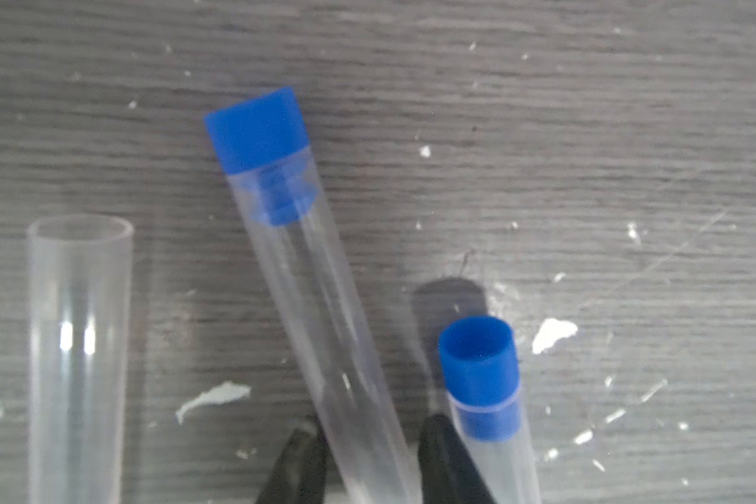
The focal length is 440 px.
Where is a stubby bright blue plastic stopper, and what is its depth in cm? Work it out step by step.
Position in the image: (478, 341)
Edge pixels: (446, 385), (518, 373)
Apparent span = sqrt((518 - 446)**2 + (385 - 373)**2) = 73 px
Physical span ~ 1.4 cm
Depth = focal length * physical span / apparent span = 440 * 1.4 / 73 = 8.4 cm
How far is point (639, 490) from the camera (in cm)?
11.4
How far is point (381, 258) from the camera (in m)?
0.09
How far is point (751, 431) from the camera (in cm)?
11.4
